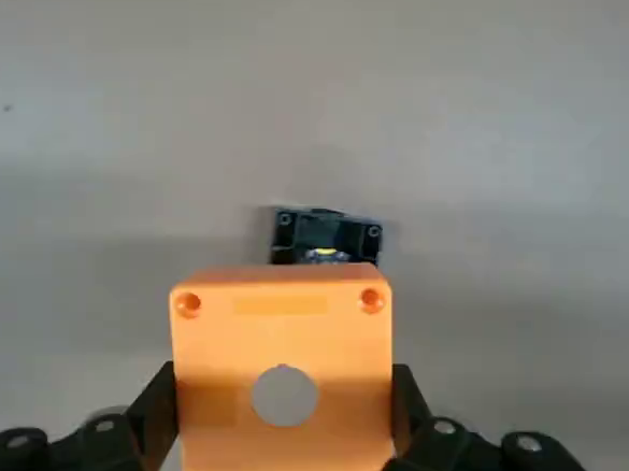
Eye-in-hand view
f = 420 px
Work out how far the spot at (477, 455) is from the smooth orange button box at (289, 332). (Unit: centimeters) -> approx. 6.1 cm
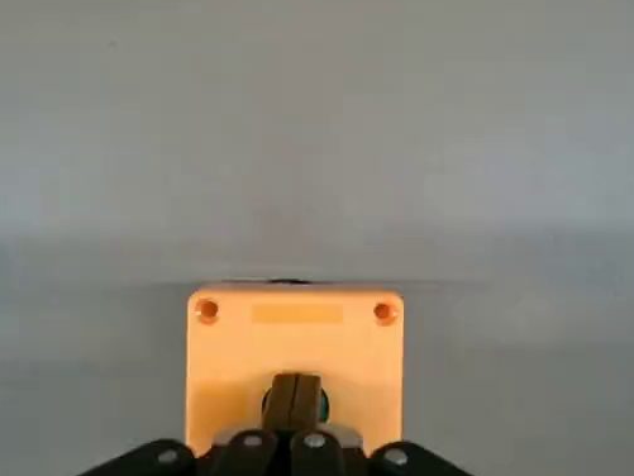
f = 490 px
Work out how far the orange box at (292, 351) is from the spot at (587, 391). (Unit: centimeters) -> approx. 16.3 cm
